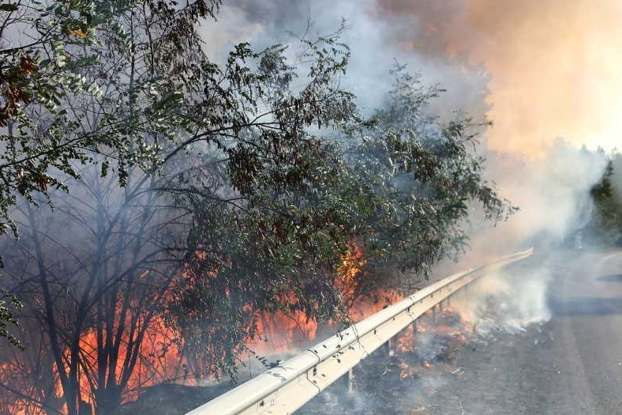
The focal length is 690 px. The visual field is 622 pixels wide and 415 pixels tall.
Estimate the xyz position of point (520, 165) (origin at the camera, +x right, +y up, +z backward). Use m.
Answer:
(9.61, 1.92, -31.17)

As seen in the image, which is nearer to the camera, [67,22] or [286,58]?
[67,22]

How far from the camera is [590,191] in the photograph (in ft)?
208

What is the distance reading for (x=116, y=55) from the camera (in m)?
6.57

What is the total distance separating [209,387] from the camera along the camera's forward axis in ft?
23.6

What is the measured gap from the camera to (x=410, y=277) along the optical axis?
12.0 metres

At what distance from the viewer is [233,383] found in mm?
6989

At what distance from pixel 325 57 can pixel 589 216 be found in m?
67.2

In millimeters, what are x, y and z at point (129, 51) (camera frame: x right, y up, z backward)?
(-1489, 1282, -5739)

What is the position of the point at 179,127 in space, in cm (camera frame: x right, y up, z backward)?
(-116, 71, -616)

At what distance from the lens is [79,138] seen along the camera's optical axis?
3.66 m

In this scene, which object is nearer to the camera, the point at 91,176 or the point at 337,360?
the point at 337,360

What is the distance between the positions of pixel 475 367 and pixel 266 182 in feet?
14.9

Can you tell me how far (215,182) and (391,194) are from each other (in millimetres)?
2848

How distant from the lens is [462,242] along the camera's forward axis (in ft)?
42.0

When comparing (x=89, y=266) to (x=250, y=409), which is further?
(x=89, y=266)

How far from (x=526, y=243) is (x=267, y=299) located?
136 feet

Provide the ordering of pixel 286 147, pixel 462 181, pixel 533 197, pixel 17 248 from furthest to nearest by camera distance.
pixel 533 197, pixel 462 181, pixel 17 248, pixel 286 147

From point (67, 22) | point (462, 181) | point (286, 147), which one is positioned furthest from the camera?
point (462, 181)

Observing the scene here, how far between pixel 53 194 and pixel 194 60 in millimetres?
1973

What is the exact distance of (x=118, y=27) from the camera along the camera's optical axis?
4.26 metres

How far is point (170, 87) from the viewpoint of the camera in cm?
558

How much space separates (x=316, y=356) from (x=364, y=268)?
563cm
